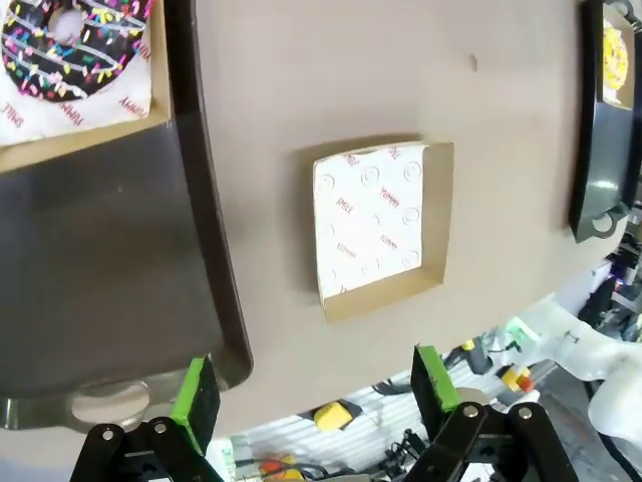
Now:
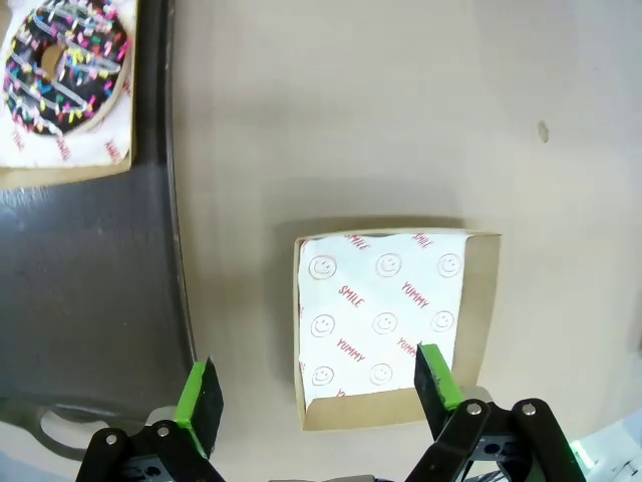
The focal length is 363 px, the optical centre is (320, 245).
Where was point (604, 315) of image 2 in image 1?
[527, 202]
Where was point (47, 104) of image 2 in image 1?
[72, 67]
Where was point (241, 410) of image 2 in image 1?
[263, 325]
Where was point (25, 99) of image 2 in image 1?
[42, 65]
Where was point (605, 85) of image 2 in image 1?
[520, 25]
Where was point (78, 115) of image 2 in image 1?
[108, 75]
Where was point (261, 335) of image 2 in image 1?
[276, 252]
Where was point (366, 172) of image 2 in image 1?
[350, 104]
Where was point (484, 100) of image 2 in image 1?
[431, 43]
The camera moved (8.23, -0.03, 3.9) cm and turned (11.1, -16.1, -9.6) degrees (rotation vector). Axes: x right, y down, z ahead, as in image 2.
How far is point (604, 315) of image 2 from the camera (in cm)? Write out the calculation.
In image 1: (527, 202)
Lens distortion: too large to triangulate
Depth: about 27.8 cm
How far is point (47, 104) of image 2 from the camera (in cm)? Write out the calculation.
In image 1: (72, 67)
Lens distortion: too large to triangulate
Depth: about 15.0 cm
